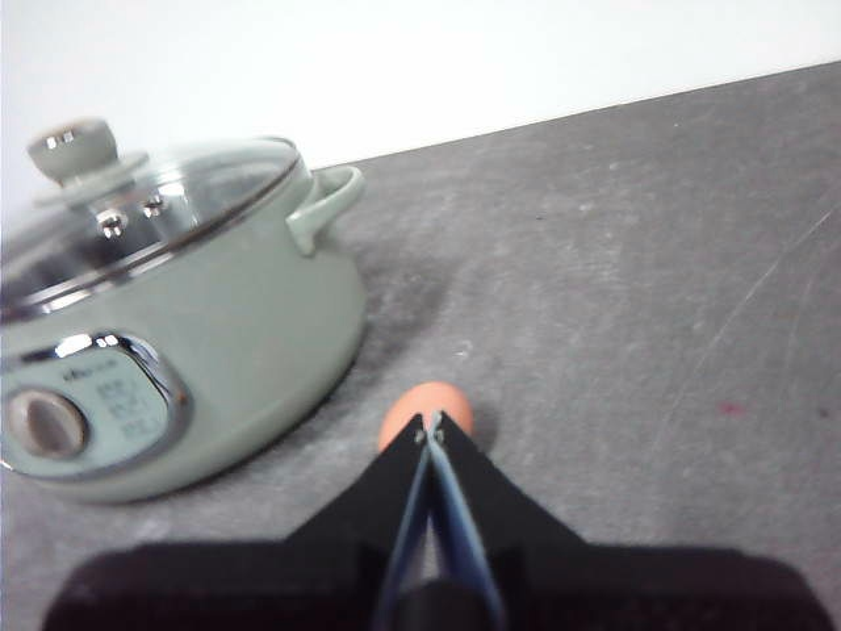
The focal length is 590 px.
closer to fingertips, the egg vs the pot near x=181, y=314 - the egg
